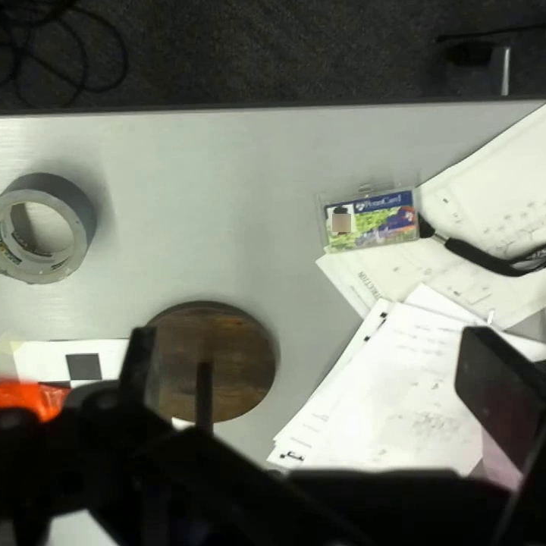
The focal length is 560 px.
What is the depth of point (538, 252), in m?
0.57
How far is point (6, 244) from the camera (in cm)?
56.2
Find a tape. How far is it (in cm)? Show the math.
Pixel: (29, 262)
Endpoints: (22, 280), (54, 174)
Span in pixels = sqrt((54 - 22)^2 + (280 - 174)^2) = 111 px
True span: about 11.1 cm
Depth = focal length * true span / span in pixels = 560 * 11.1 / 111 = 56.0 cm
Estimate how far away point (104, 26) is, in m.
1.18
